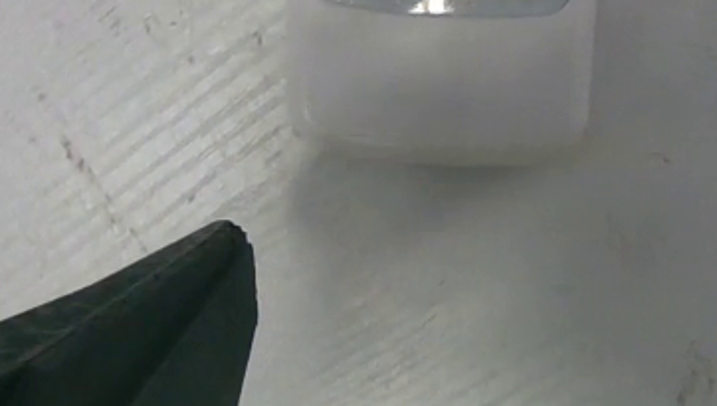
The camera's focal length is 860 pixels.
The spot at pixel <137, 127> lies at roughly 0.18 meters from the camera.
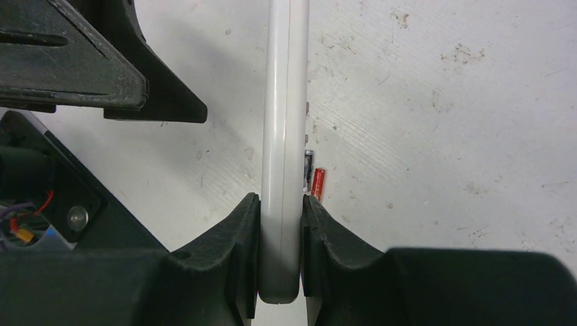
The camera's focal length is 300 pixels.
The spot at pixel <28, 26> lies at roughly 0.11 meters from the camera.
